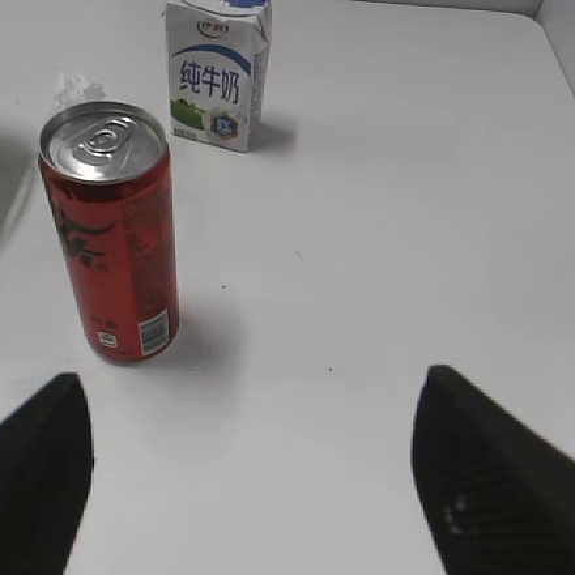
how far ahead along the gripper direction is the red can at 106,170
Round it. About 6 inches along the axis.
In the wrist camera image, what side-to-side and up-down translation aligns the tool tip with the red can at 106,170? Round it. 2 inches left and 0 inches up should do it.
